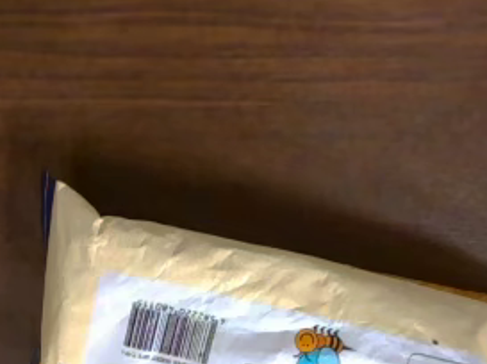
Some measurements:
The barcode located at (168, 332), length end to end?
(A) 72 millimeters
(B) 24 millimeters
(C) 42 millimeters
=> (B)
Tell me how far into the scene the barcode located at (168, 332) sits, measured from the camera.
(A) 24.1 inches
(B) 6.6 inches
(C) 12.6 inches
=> (B)
